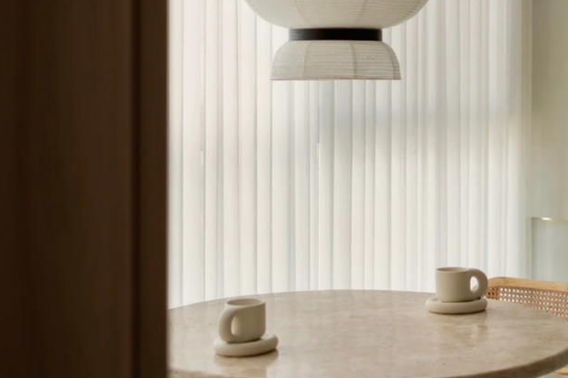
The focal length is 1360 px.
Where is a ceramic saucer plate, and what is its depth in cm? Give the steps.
Location: (246, 346)
Endpoints: (214, 349), (278, 340)
Size in the image = √((278 - 214)² + (349 - 340)²) = 65 px
True size ≈ 16.0 cm
Distance = focal length × true size / size in the image = 1360 × 16.0 / 65 = 334.8 cm
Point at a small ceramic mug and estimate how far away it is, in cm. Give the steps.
Location: (459, 284)
Endpoints: (435, 284), (486, 284)
Size in the image = 486 - 435 = 51 px
True size ≈ 14.5 cm
Distance = focal length × true size / size in the image = 1360 × 14.5 / 51 = 386.7 cm
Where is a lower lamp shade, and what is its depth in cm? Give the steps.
Location: (335, 60)
Endpoints: (273, 61), (398, 60)
Size in the image = √((398 - 273)² + (61 - 60)²) = 125 px
True size ≈ 33.0 cm
Distance = focal length × true size / size in the image = 1360 × 33.0 / 125 = 359.0 cm
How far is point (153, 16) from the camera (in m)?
1.743
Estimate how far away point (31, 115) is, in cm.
170.5
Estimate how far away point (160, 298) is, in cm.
175.5
